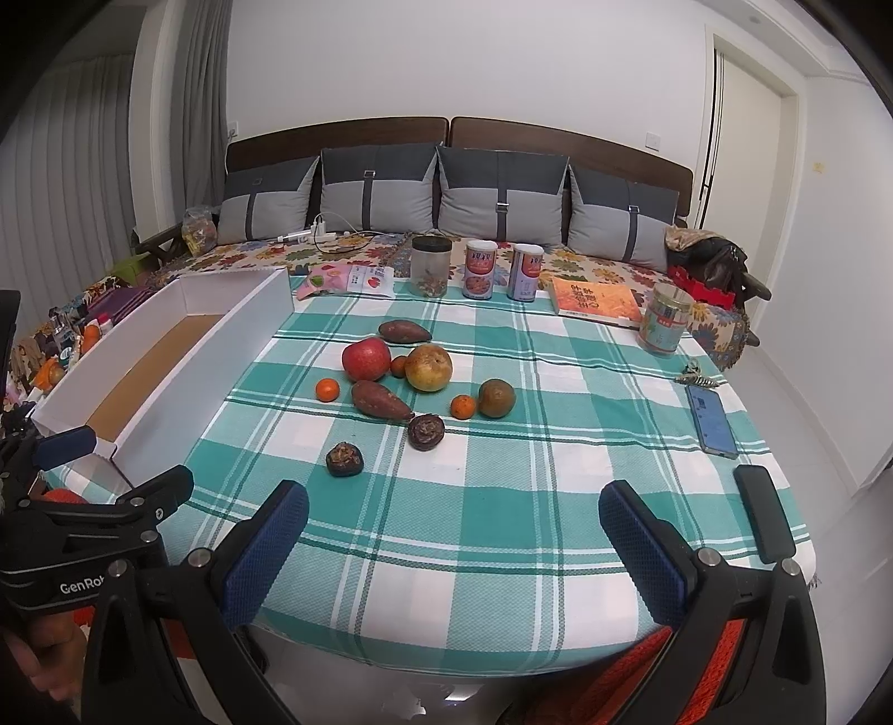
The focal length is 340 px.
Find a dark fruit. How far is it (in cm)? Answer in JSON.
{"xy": [426, 429], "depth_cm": 39.0}
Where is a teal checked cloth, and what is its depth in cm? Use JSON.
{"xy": [469, 555], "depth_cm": 29.1}
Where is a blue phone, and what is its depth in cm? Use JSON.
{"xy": [714, 431], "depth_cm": 41.9}
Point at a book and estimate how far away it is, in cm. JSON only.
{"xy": [587, 300], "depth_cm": 69.9}
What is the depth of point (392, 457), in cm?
37.9
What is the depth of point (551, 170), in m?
1.264
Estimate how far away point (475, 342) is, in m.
0.579
